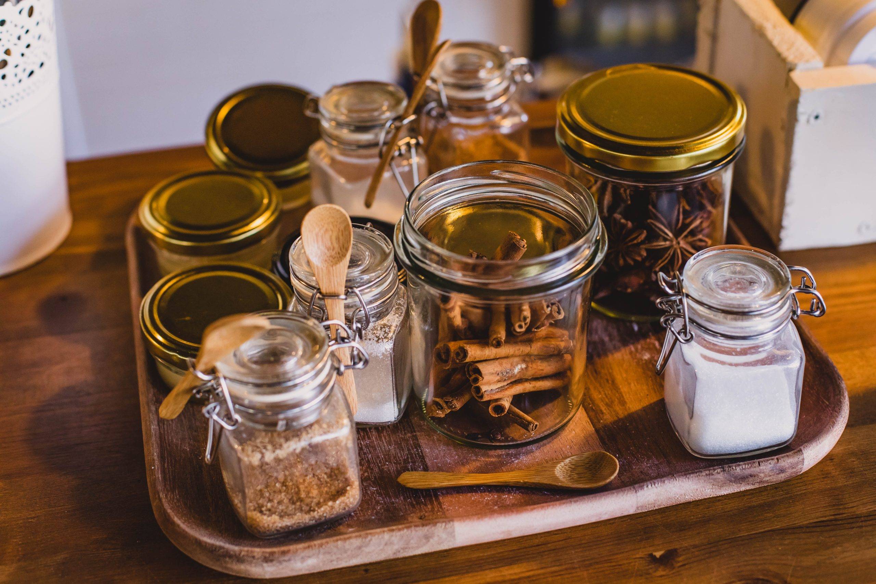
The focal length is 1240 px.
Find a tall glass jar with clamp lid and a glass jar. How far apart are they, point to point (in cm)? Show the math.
Tall glass jar with clamp lid: pixel (285, 426), depth ~ 48.3 cm
Glass jar: pixel (500, 297), depth ~ 50.0 cm
Offset in the image plane ~ 9.8 cm
Depth offset = 50.0 - 48.3 = 1.7 cm
Straight-line distance = sqrt(offset in the image plane**2 + depth offset**2) = sqrt(9.8**2 + 1.7**2) = 9.9 cm
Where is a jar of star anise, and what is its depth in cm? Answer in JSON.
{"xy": [651, 171], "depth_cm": 55.3}
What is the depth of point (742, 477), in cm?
52.3
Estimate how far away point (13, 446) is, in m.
0.566
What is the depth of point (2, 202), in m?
0.642
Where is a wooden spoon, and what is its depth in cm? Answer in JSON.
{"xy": [533, 476], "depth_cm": 52.3}
